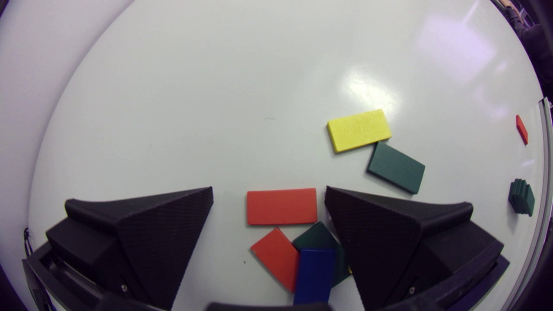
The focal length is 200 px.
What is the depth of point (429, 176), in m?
0.103
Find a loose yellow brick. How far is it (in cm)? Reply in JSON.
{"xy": [359, 130], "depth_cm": 11.6}
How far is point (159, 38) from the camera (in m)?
0.185
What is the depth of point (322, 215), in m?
0.110
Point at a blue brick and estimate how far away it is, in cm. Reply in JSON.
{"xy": [314, 274], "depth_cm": 9.1}
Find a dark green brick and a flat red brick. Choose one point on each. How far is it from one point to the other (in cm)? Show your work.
Dark green brick: pixel (319, 237), depth: about 10.4 cm
Flat red brick: pixel (282, 206), depth: about 11.2 cm
Gap across the image: about 2.9 cm
Depth gap = 11.2 - 10.4 = 0.8 cm
Distance = sqrt(gap across the image^2 + depth gap^2) = sqrt(2.9^2 + 0.8^2) = 3.0 cm
